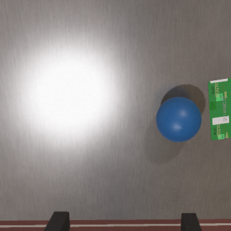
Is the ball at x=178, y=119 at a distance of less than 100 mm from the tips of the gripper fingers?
no

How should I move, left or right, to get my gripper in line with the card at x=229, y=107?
Right for the card at x=229, y=107.

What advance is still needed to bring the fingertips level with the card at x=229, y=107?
281 mm forward.

